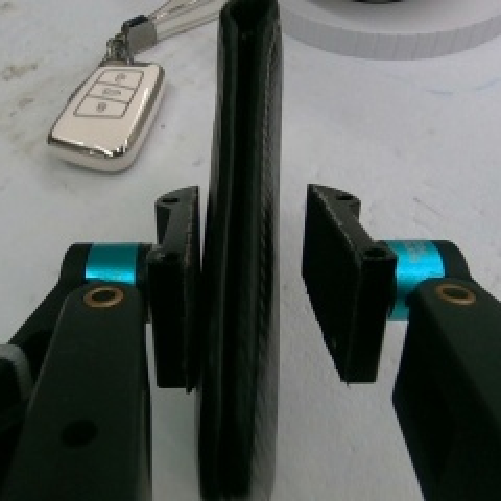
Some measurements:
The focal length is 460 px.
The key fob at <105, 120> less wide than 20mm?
No

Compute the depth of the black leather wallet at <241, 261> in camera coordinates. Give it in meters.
~0.093m

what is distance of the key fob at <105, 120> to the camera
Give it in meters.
~0.209m

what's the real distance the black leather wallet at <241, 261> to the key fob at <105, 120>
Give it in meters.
~0.143m

